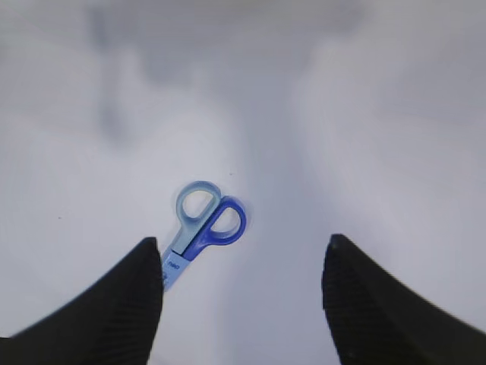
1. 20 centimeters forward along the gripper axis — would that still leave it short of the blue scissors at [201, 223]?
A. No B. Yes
A
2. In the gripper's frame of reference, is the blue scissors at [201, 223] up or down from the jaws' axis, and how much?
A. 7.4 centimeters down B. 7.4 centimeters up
A
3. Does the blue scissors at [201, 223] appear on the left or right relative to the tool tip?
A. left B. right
A
